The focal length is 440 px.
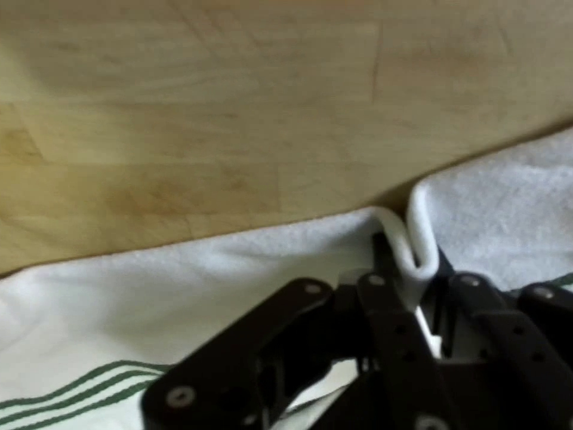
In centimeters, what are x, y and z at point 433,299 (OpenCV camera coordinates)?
(4.5, 2.6, 13.1)

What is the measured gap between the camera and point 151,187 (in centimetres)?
15.5

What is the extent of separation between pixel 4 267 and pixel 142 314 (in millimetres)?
58

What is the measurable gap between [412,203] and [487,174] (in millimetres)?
26

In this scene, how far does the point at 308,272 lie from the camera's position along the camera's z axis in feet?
0.58

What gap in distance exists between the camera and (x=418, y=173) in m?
0.14

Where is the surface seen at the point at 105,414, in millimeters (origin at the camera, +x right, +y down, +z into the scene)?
(-99, 110, 250)

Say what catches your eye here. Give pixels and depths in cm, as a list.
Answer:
- wooden worktop (173,120): 13.5 cm

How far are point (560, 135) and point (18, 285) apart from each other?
21.1cm

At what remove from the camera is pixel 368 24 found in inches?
4.35

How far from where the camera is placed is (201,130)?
0.14 metres

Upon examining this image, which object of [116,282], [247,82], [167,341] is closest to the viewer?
[247,82]

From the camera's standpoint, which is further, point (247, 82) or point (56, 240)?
point (56, 240)

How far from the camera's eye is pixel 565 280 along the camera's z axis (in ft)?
0.56

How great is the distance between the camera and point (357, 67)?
119mm

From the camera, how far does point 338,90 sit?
0.407ft

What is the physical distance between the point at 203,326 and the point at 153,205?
71mm

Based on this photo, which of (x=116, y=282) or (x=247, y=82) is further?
(x=116, y=282)
